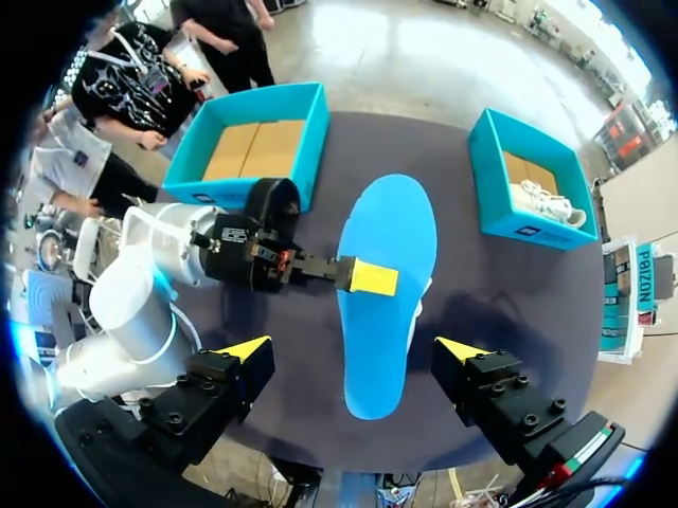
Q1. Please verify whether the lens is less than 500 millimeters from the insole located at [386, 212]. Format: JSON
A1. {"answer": true}

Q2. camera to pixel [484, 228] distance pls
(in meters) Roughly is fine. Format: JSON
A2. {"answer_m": 0.45}

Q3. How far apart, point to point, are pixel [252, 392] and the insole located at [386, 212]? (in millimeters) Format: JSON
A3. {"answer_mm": 180}

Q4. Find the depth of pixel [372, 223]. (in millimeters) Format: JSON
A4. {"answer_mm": 202}

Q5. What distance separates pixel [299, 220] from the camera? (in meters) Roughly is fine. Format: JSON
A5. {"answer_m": 0.49}

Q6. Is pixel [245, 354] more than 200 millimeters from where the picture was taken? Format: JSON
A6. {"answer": false}

